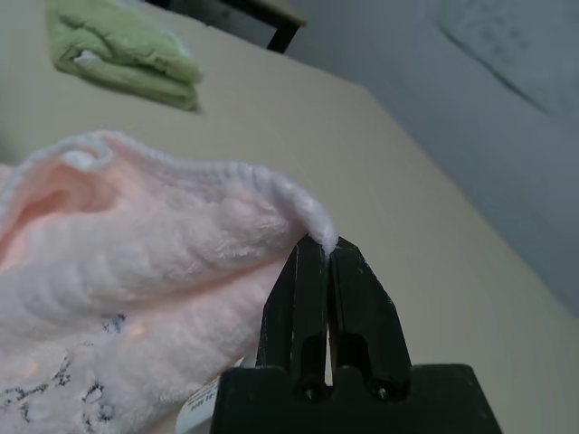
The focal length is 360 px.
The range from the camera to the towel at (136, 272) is 14.1cm.
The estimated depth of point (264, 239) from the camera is 13.3cm.
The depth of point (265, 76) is 73.8cm.
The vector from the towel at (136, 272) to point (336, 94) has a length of 90.3cm.
